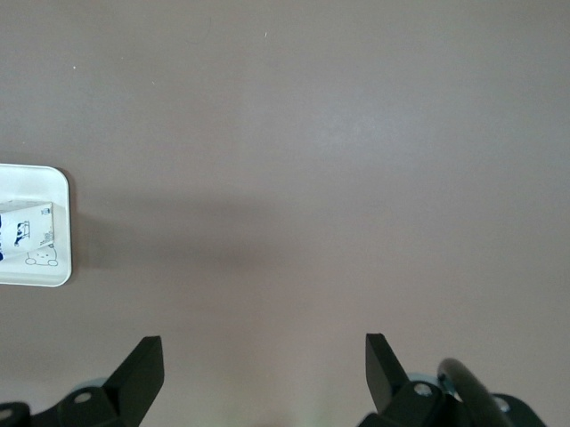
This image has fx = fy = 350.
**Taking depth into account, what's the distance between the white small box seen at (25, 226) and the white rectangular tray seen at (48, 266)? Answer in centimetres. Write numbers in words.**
Eleven centimetres

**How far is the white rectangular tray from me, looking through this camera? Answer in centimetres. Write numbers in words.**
Sixty-three centimetres

